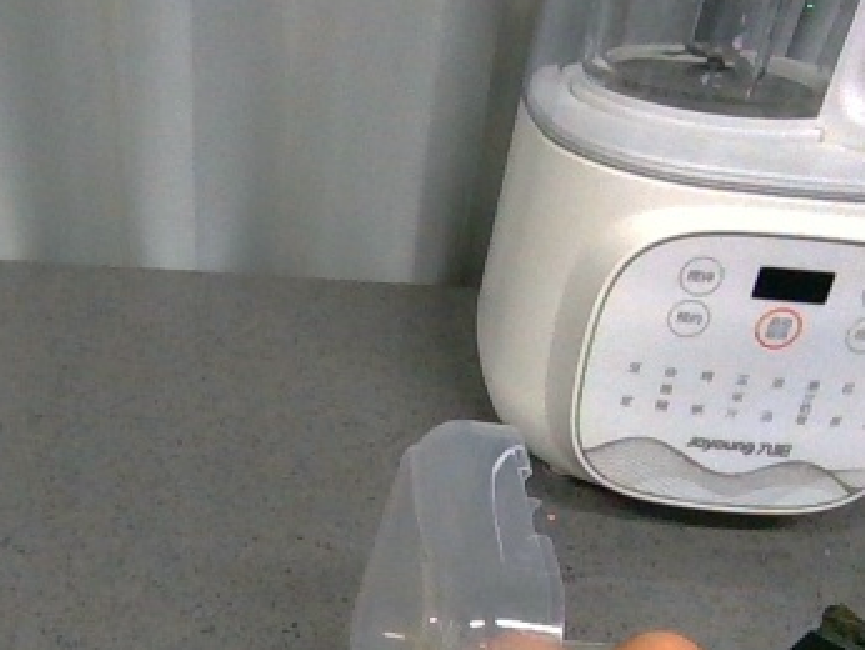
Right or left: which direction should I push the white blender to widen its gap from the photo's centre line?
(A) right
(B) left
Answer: (A) right
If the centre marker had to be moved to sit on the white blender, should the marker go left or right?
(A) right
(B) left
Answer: (A) right
